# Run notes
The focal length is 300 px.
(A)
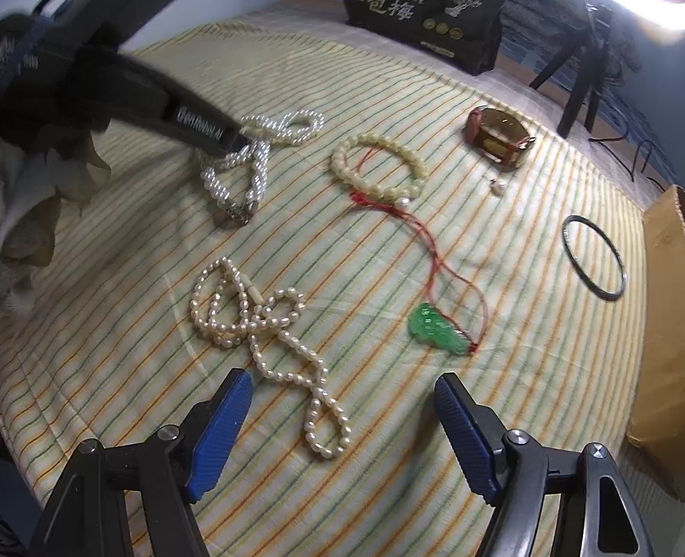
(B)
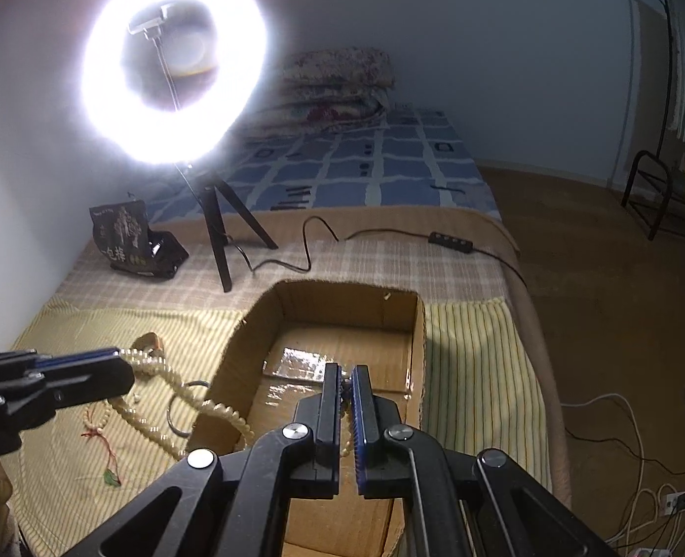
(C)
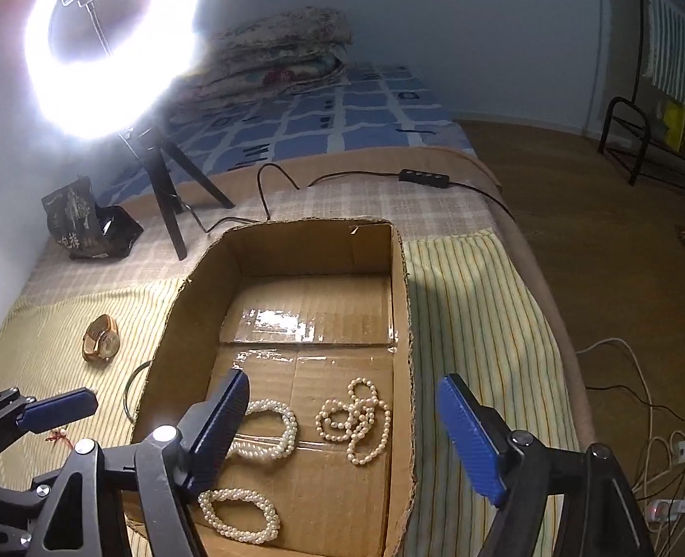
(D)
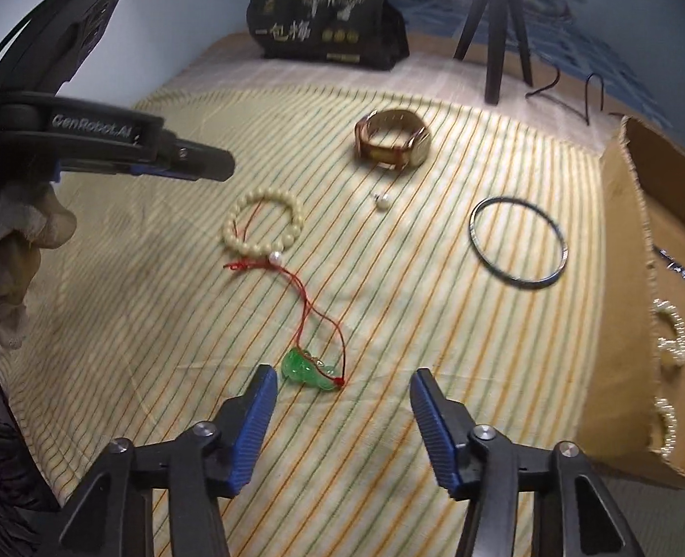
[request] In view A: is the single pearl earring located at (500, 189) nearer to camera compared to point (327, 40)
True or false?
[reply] True.
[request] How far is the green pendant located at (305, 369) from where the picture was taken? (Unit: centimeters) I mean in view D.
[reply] 14.9cm.
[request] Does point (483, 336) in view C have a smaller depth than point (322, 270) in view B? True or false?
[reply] True.
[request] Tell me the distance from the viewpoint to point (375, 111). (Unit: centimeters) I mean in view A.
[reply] 21.1cm.
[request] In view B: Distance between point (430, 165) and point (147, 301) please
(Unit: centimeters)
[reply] 72.3cm.
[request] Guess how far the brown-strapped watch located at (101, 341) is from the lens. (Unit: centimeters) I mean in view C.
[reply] 26.1cm.
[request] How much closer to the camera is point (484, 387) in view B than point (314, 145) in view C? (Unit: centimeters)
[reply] 29.6cm.
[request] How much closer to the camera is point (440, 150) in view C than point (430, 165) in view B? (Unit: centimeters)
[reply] 27.8cm.
